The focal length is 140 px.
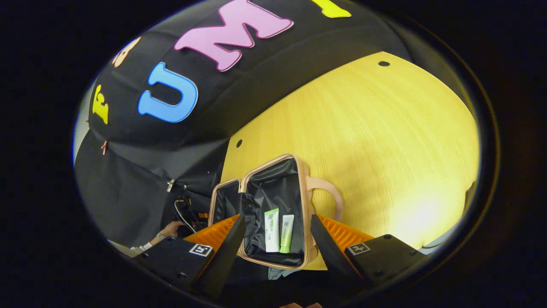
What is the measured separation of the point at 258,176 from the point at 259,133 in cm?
26.9

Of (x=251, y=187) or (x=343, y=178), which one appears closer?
(x=343, y=178)

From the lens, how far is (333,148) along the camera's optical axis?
34.9 cm

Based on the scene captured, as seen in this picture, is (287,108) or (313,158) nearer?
(313,158)

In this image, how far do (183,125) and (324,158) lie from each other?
675 millimetres

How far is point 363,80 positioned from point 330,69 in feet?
0.534

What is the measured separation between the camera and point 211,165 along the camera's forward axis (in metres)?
0.851

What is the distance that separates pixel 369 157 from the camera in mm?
268

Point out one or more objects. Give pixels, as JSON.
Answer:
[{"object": "light cuff", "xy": [148, 246]}]

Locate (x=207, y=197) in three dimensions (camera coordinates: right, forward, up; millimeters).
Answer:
(-474, 863, -322)

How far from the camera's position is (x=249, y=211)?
41.0cm

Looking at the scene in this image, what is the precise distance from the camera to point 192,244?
0.214ft

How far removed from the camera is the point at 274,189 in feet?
1.350

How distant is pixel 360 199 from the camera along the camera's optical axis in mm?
243

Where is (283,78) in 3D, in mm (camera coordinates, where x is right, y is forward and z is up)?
(40, 481, 370)

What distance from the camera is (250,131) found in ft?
2.264

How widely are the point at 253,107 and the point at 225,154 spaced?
43.0 cm

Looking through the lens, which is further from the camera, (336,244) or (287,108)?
(287,108)
